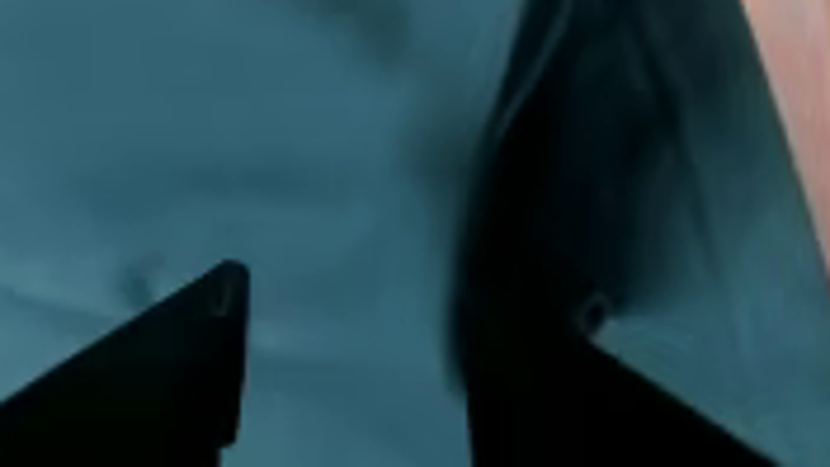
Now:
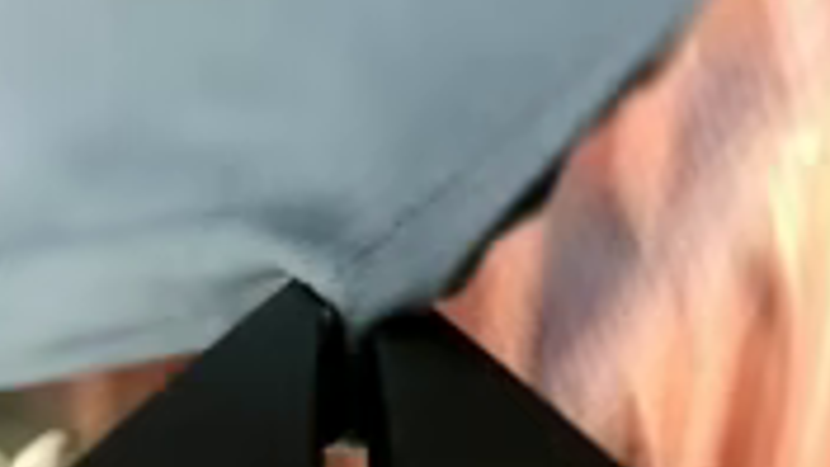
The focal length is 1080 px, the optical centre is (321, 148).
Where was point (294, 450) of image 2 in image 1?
on the gripper
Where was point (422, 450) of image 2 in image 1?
on the gripper
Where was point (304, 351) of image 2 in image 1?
on the gripper
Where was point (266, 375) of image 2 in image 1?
on the gripper
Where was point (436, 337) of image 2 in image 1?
on the gripper
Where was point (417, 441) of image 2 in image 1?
on the gripper
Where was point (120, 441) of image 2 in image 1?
on the gripper
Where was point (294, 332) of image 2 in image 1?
on the gripper
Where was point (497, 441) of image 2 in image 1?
on the gripper
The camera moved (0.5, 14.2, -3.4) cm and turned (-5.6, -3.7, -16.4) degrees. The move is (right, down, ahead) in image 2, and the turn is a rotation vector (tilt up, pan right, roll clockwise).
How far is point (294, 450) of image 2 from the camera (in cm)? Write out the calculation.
Same point in image 1: it moves with the camera, so can't triangulate
Depth ≈ 10.6 cm
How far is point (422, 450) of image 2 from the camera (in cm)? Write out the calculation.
Same point in image 1: it moves with the camera, so can't triangulate
Depth ≈ 10.6 cm
